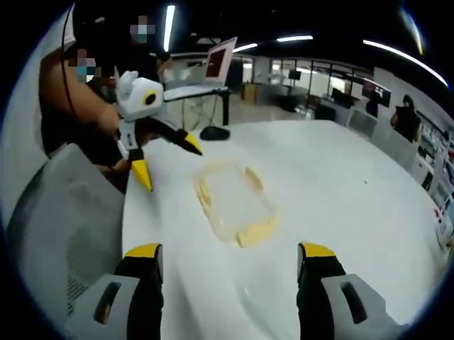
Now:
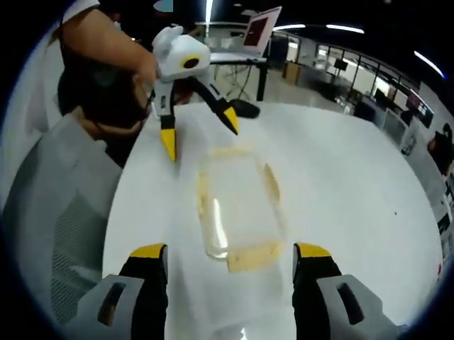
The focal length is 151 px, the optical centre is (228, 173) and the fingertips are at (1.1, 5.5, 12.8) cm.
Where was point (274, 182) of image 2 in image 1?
[257, 176]
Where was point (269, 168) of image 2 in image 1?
[250, 168]
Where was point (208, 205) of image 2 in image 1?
[211, 203]
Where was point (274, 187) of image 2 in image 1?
[257, 182]
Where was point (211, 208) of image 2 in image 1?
[213, 204]
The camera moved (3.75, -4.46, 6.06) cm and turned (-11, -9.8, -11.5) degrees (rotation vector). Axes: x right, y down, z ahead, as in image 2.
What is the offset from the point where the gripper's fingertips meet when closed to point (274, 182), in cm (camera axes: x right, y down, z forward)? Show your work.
Same point in image 1: (257, 176)
Lens distortion: small
Corrected for the turn = (257, 176) rotated by (11, 9.8, 11.5) degrees = (287, 155)
Shift in y = 155 - 182 = -27 px
Pixels from centre = 155 - 173 = -18 px
Depth = (focal length × move down - pixels from centre × move ahead) / shift = (151 × (-4.46) - (-18) × 6.06) / (-27) = (-673.46 - (-109.08)) / (-27) = -564.38 / (-27) = 20.9 cm
Right of the camera ≈ 6.6 cm
Down from the camera ≈ 1.2 cm
From the fingertips = (right, down, depth) - fingertips = (6.6, 1.2, 20.9) - (1.1, 5.5, 12.8) = (5.5, -4.3, 8.1) cm
Between the fingers? no
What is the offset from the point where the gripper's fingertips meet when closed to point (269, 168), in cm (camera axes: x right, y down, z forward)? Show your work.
Same point in image 1: (250, 168)
Lens distortion: small
Corrected for the turn = (250, 168) rotated by (11, 9.8, 11.5) degrees = (282, 145)
Shift in y = 145 - 168 = -23 px
Pixels from centre = 145 - 173 = -28 px
Depth = (focal length × move down - pixels from centre × move ahead) / shift = (151 × (-4.46) - (-28) × 6.06) / (-23) = (-673.46 - (-169.68)) / (-23) = -503.78 / (-23) = 21.9 cm
Right of the camera = (x - centre x) × depth / focal length = (269 - 228) × 21.9 / 151 = 5.9 cm
Down from the camera = (y - centre y) × depth / focal length = (168 - 173) × 21.9 / 151 = -0.7 cm
From the fingertips = (right, down, depth) - fingertips = (5.9, -0.7, 21.9) - (1.1, 5.5, 12.8) = (4.8, -6.2, 9.1) cm
Between the fingers? no
